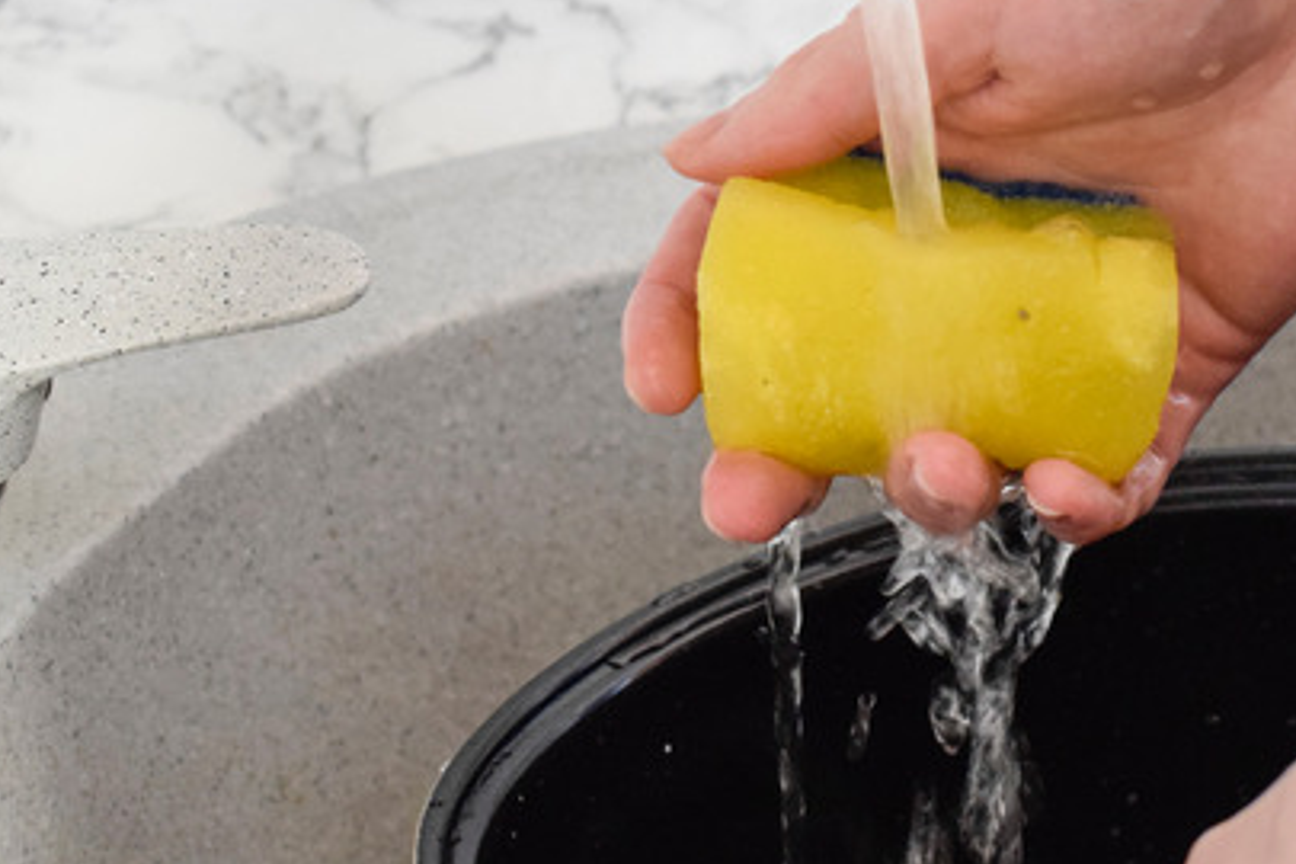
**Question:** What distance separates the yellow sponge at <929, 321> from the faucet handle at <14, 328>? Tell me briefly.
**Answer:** Looks like 14.4 centimeters.

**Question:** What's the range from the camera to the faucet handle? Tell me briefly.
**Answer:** 57.0 centimeters or so.

